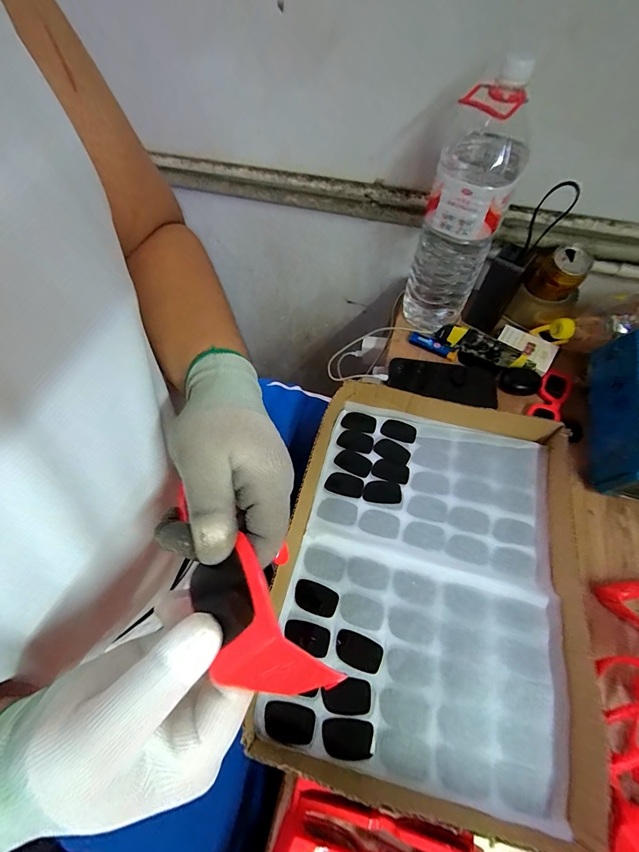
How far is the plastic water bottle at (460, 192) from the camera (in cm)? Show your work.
Endpoints: (509, 54), (435, 331)
Actual size ≈ 40.6 cm
Size in pixels = √((509 - 435)² + (331 - 54)²) = 287 px
Focal length ≈ 350 px
Distance from the camera = focal length · actual size / size in pixels = 350 · 40.6 / 287 = 49.5 cm
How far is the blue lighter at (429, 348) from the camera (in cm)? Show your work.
Endpoints: (409, 336), (456, 355)
Actual size ≈ 8.5 cm
Size in pixels = √((456 - 409)² + (355 - 336)²) = 51 px
Distance from the camera = focal length · actual size / size in pixels = 350 · 8.5 / 51 = 58.3 cm
